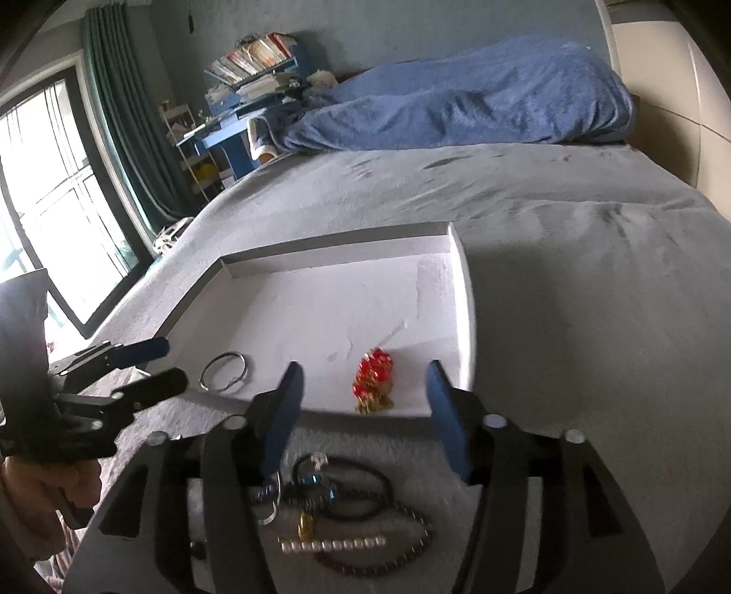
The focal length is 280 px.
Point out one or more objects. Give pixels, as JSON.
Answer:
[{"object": "pearl strand", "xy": [331, 545]}]

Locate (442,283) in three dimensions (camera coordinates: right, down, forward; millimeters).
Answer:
(70, -14, 239)

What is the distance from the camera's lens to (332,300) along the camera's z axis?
263mm

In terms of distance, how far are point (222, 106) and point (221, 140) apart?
0.368 meters

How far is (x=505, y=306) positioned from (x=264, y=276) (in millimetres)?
272

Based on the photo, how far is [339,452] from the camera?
6.02 inches

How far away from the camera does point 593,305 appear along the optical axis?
0.174 m

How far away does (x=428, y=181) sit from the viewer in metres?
0.454

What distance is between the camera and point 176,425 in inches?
7.52

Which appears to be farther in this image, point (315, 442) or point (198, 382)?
point (198, 382)

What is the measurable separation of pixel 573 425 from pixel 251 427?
0.167m

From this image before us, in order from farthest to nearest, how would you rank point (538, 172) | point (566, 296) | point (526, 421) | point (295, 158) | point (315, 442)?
1. point (295, 158)
2. point (538, 172)
3. point (566, 296)
4. point (315, 442)
5. point (526, 421)

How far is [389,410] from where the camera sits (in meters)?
0.166

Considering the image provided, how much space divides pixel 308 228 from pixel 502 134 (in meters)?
0.654

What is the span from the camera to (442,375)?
0.101 m

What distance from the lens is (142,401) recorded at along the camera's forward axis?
11.7 cm

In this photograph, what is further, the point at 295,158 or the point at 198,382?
the point at 295,158

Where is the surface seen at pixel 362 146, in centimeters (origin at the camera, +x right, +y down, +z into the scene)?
(0.1, -51.6, 84.8)
